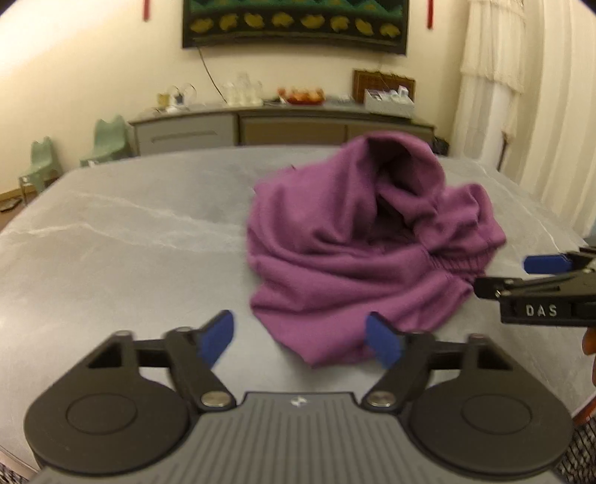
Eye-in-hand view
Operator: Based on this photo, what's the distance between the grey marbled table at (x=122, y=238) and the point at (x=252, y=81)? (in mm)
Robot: I get 1616 millimeters.
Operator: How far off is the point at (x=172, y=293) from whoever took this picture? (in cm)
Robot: Around 26.8 centimeters.
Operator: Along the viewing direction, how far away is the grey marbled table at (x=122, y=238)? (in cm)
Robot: Somewhere near 34.5 centimeters.
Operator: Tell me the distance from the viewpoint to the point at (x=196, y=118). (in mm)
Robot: Roughly 1413 millimeters.
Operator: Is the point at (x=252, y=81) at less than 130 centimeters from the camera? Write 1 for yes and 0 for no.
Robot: 0
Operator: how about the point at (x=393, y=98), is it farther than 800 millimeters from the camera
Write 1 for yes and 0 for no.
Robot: 1
